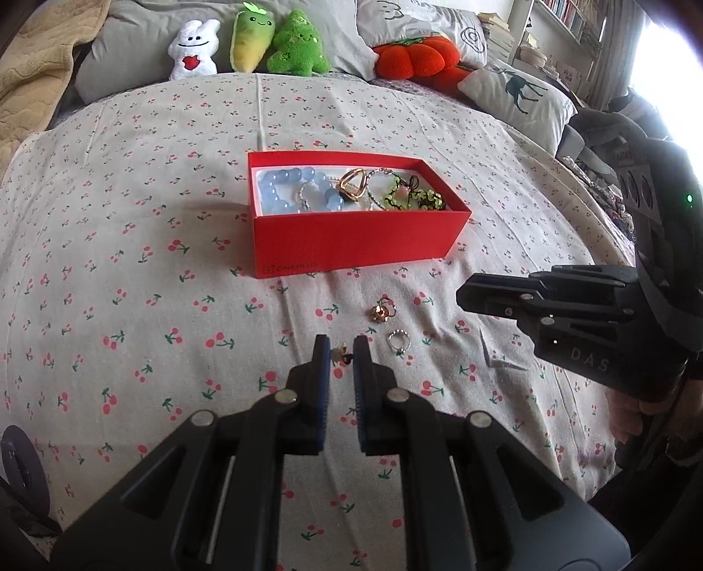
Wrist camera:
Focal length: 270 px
The distance between the lens and the spot at pixel (x=564, y=300) is 4.9 inches.
From the lens, the spot at pixel (x=205, y=73) is about 16.4 inches away.
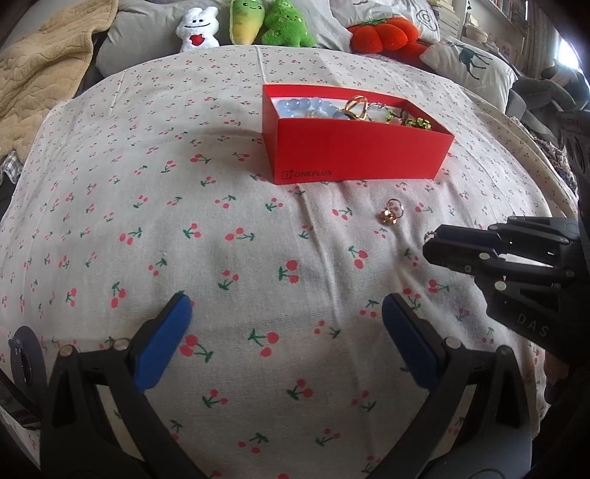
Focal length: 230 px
The distance between the lens and the spot at pixel (x=452, y=170) is 8.4 inches.
From the lens, the spot at pixel (x=263, y=76) is about 13.0 inches away.
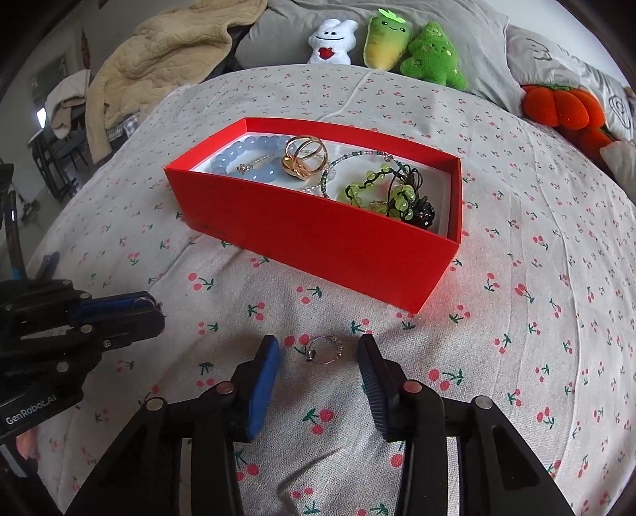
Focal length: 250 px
The distance between the lens and the spot at pixel (x=446, y=248) is 3.4 inches.
From the lens, the spot at pixel (x=494, y=126) is about 9.6 inches away.
